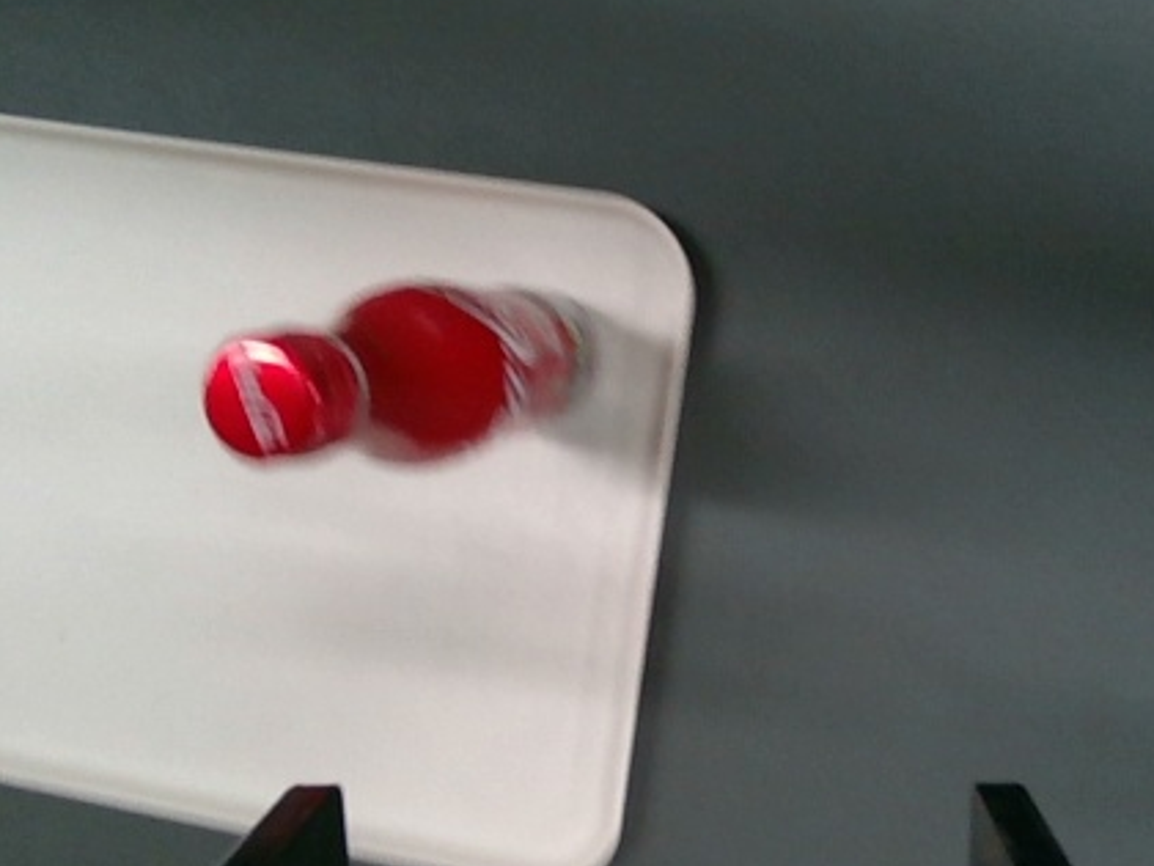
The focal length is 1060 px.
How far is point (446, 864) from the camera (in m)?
0.42
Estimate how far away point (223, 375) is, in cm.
21.9
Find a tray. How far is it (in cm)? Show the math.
Position in the image: (86, 606)
Edges: (177, 817), (264, 152)
Size in the image = sqrt((264 - 177)^2 + (817 - 152)^2) = 671 px
Physical size: about 26.9 cm
Distance from the camera = focal length * physical size / size in the image = 1060 * 26.9 / 671 = 42.5 cm
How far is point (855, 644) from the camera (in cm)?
39.5
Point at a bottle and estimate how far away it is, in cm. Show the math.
Position in the image: (430, 369)
Edges: (392, 287), (392, 457)
Size in the image = 457 - 287 = 170 px
Physical size: about 4.4 cm
Distance from the camera = focal length * physical size / size in the image = 1060 * 4.4 / 170 = 27.4 cm
